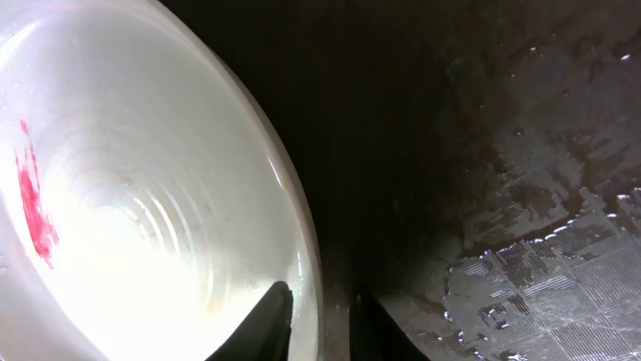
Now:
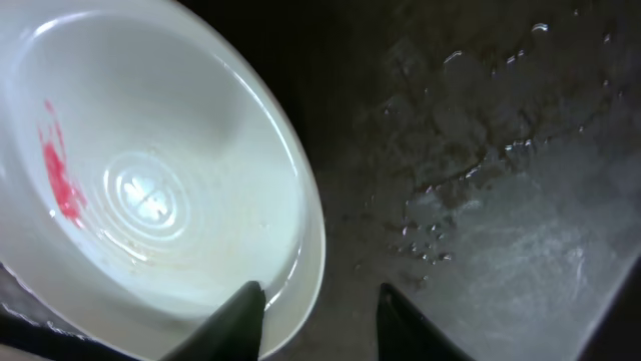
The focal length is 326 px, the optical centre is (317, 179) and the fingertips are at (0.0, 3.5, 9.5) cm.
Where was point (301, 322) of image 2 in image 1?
out of view
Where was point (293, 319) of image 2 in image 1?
out of view
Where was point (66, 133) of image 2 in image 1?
[40, 160]
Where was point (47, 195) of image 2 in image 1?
[21, 227]
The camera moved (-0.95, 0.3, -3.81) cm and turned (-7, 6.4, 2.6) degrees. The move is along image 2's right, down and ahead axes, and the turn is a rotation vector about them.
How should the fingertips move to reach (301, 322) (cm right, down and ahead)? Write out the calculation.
In image 1: out of view, so can't triangulate
Depth by eye ~ 15.2 cm
Right of the camera = (x - centre x) * depth / focal length = (301 - 317) * 15.2 / 326 = -0.7 cm
Down from the camera = (y - centre y) * depth / focal length = (322 - 179) * 15.2 / 326 = 6.7 cm
From the fingertips = (right, down, depth) - fingertips = (-0.7, 6.7, 15.2) - (0.0, 3.5, 9.5) = (-0.7, 3.2, 5.7) cm
Between the fingers? no
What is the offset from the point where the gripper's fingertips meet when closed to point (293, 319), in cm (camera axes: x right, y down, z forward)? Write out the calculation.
In image 1: out of view, so can't triangulate
Depth by eye ~ 15.5 cm
Right of the camera = (x - centre x) * depth / focal length = (293 - 317) * 15.5 / 326 = -1.1 cm
Down from the camera = (y - centre y) * depth / focal length = (319 - 179) * 15.5 / 326 = 6.7 cm
From the fingertips = (right, down, depth) - fingertips = (-1.1, 6.7, 15.5) - (0.0, 3.5, 9.5) = (-1.1, 3.2, 6.0) cm
Between the fingers? no
